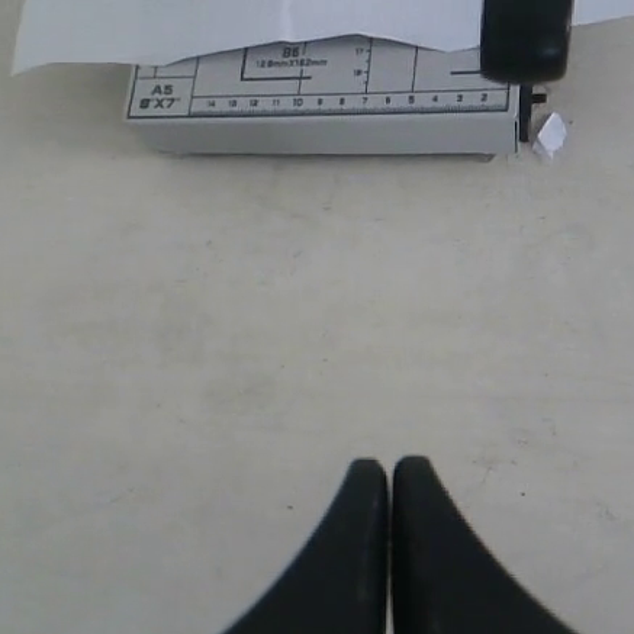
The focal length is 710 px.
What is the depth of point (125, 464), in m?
0.328
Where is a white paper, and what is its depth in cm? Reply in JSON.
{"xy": [135, 32], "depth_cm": 33.9}
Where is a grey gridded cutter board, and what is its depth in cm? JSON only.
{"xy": [347, 95], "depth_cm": 30.8}
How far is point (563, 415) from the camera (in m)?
0.293
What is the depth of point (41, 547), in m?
0.326
